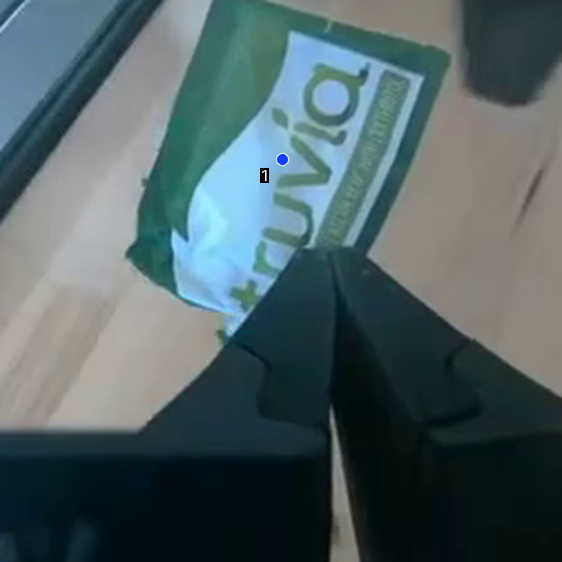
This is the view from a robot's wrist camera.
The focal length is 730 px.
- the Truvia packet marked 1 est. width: 3.7 cm
